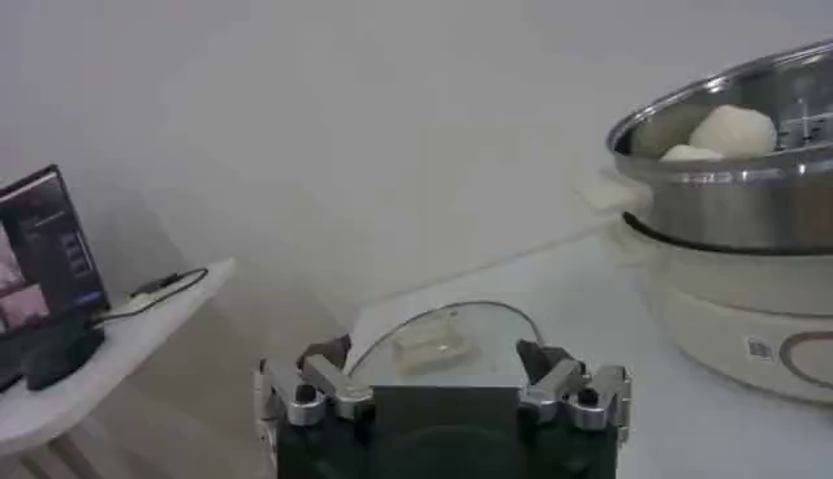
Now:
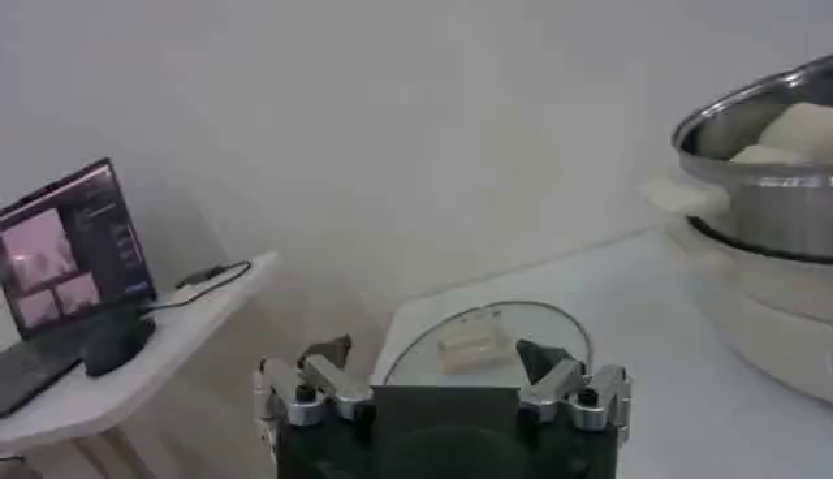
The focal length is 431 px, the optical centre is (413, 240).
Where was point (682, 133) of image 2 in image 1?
[617, 136]
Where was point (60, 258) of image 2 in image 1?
[5, 269]
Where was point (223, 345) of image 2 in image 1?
[184, 355]
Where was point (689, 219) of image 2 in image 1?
[623, 216]
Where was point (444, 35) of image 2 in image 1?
[398, 41]
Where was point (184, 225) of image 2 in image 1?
[140, 233]
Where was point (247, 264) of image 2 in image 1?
[204, 271]
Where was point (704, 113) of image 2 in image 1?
[638, 117]
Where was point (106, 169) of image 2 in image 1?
[53, 177]
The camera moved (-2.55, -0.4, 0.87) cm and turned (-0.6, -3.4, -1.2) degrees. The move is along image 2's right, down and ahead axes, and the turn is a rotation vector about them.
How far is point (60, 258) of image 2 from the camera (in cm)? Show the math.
Match in image 1: (5, 269)
Lens distortion: small
Without the rotation = (5, 269) rotated by (0.6, 3.4, 1.2) degrees = (51, 255)
Disparity in x = 51 - 60 = -9 px, too small to triangulate
Estimated depth ≈ 76.9 cm
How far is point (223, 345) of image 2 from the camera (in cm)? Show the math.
Match in image 1: (184, 355)
Lens distortion: small
Without the rotation = (184, 355) rotated by (0.6, 3.4, 1.2) degrees = (214, 343)
Disparity in x = 214 - 223 = -9 px, too small to triangulate
Estimated depth ≈ 97.9 cm
